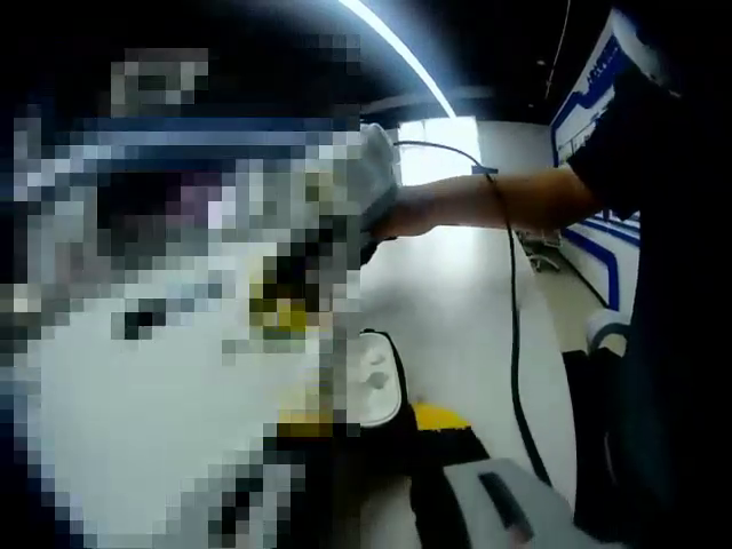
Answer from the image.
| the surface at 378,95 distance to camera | 317 centimetres |
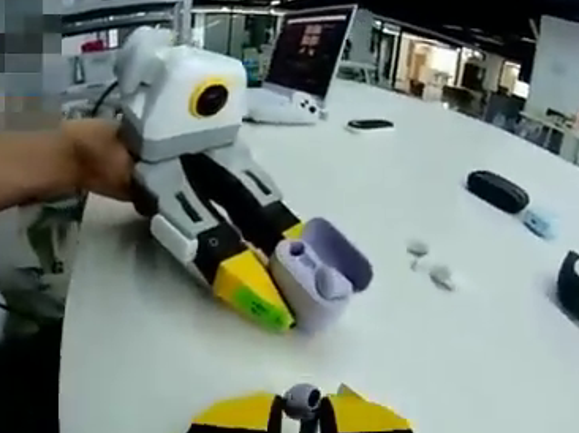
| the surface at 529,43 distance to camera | 377 centimetres |
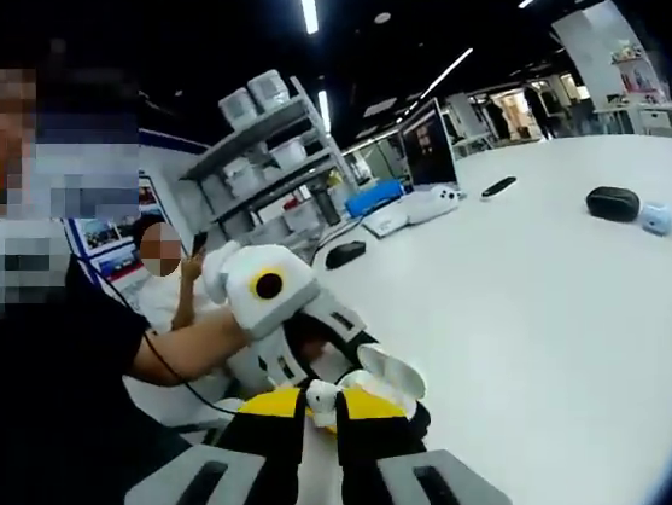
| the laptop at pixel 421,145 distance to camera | 70 centimetres |
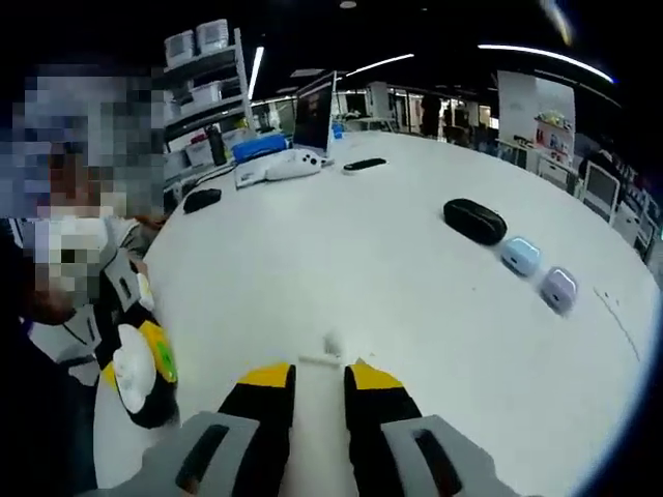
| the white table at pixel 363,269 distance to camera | 20 centimetres |
